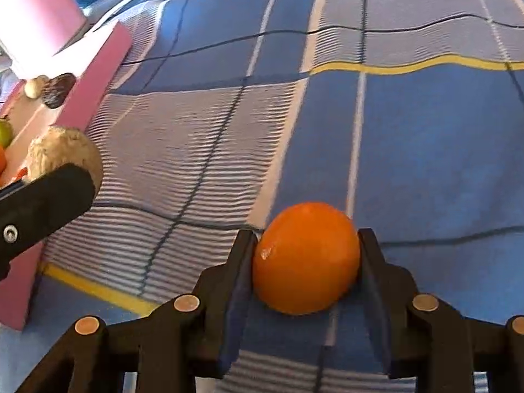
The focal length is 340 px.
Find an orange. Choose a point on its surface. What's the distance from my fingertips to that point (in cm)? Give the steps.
Where the fingertips would meet: pixel (307, 241), depth ~ 12.9 cm
Orange: pixel (306, 257), depth ~ 9.9 cm
Forward = object depth - fingertip depth = 9.9 - 12.9 = -3.0 cm
Right of the fingertips ~ 0.0 cm
Down from the fingertips ~ -0.3 cm
Straight-line distance = sqrt(forward**2 + right**2 + down**2) = sqrt((-3.0)**2 + 0.0**2 + (-0.3)**2) = 3.0 cm
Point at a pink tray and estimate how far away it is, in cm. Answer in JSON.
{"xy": [96, 58], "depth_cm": 25.0}
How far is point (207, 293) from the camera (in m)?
0.083
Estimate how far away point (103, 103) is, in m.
0.254
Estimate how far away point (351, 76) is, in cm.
20.0
